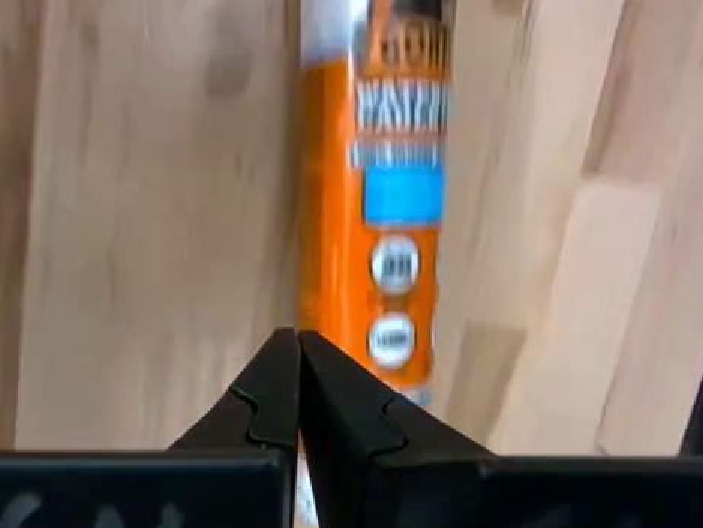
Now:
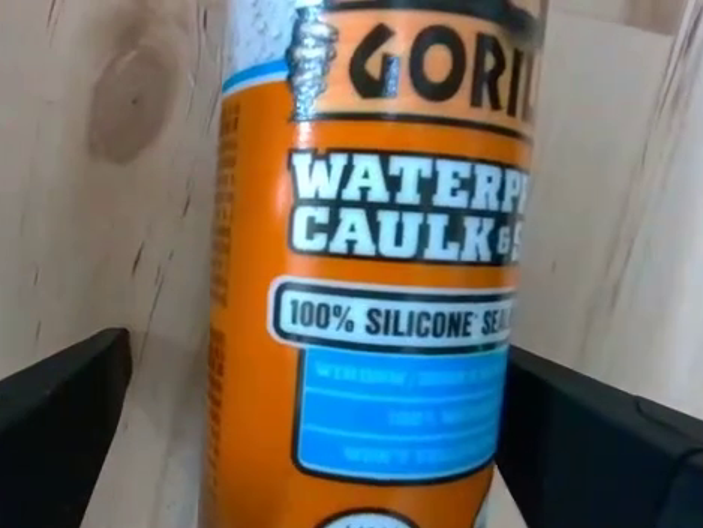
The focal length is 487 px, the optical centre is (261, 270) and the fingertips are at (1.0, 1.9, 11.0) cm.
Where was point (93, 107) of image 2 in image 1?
[210, 66]
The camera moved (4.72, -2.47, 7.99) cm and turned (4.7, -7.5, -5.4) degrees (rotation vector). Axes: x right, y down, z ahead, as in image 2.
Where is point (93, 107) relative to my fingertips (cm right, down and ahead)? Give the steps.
Same point in image 1: (210, 66)
Lens distortion: small
Without the rotation = (210, 66) rotated by (-4.7, 7.5, 5.4) degrees = (291, 111)
Parallax in x = 291 - 93 = 198 px
Pixels from centre = 291 - 261 = 30 px
Depth = (focal length * move right - pixels from centre * move ahead) / parallax = (487 * 4.72 - 30 * 7.99) / 198 = (2298.64 - 239.7) / 198 = 2058.94 / 198 = 10.4 cm
Right of the camera = (x - centre x) * depth / focal length = (93 - 261) * 10.4 / 487 = -3.6 cm
Down from the camera = (y - centre y) * depth / focal length = (107 - 270) * 10.4 / 487 = -3.5 cm
From the fingertips = (right, down, depth) - fingertips = (-3.6, -3.5, 10.4) - (1.0, 1.9, 11.0) = (-4.6, -5.4, -0.6) cm
Between the fingers? no
